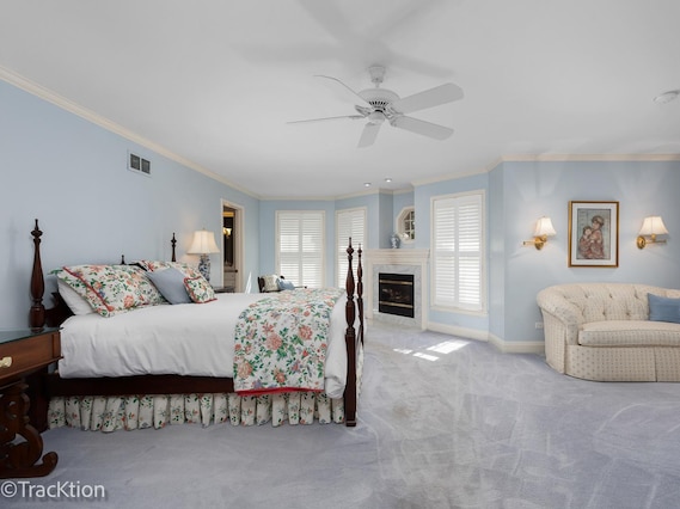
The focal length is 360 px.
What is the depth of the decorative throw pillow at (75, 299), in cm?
265.4
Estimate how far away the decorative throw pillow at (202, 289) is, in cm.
327.0
